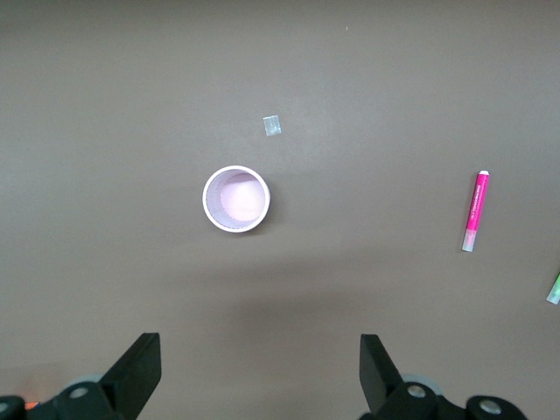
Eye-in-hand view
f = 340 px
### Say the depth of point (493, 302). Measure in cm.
55.9

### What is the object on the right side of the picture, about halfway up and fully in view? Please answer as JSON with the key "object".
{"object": "pink marker"}

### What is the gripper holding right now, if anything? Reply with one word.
Nothing

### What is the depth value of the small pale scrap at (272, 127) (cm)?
52.9

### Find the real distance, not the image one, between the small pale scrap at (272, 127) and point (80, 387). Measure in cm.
46.6

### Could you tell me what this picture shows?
A robot's two dark gripper fingers reach in over a plain grey surface with a round white cup, a pink marker, a small pale scrap and the tip of another marker at the right edge.

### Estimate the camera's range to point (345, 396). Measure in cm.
57.9

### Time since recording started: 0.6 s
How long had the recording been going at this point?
0.6 s

